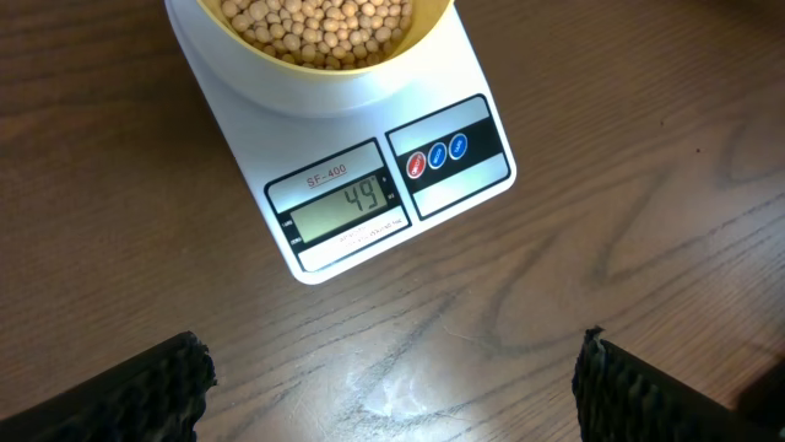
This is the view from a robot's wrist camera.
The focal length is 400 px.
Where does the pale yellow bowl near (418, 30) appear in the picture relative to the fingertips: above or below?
In the picture, the pale yellow bowl near (418, 30) is above the fingertips.

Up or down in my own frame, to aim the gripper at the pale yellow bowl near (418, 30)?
Shift up.

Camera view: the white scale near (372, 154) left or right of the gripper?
Easy: left.

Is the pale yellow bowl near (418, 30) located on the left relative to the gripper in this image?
nope

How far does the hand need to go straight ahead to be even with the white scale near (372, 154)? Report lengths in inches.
5.8 inches forward.

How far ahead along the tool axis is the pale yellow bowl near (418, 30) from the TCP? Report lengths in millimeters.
About 131 millimeters along the axis.

